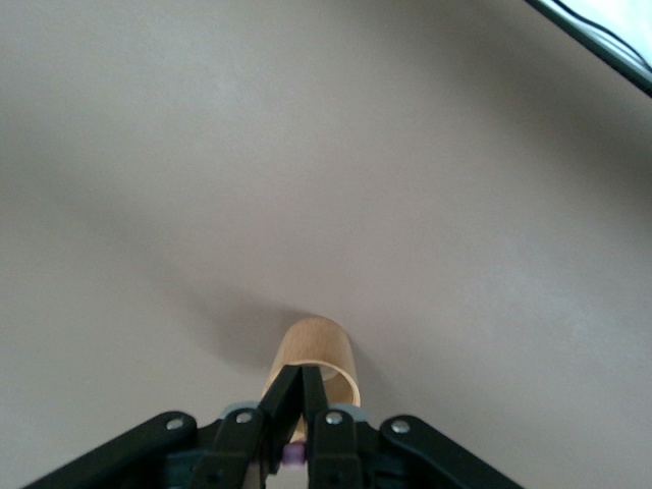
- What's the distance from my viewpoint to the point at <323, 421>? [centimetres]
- 11.7 centimetres
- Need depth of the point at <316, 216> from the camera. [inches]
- 17.3 inches
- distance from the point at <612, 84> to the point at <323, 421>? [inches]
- 19.1 inches
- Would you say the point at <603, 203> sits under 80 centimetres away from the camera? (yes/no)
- yes
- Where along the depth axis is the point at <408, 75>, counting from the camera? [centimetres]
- 42.0 centimetres
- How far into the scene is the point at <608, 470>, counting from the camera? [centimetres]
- 47.2 centimetres
